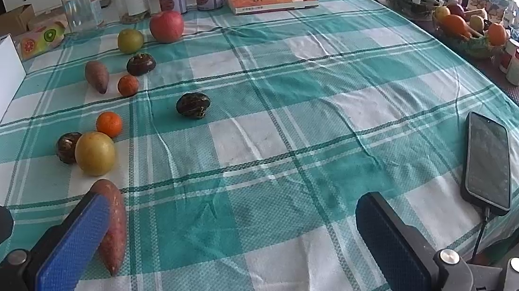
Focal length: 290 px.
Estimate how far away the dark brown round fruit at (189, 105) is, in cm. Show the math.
True size ≈ 4.1 cm
Edge pixels: (176, 105), (209, 105)
Apparent size = 209 - 176 = 33 px
Depth = focal length · true size / apparent size = 290 · 4.1 / 33 = 36.0 cm
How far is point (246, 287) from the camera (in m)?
0.202
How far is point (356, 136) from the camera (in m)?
0.321
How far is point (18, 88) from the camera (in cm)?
47.2
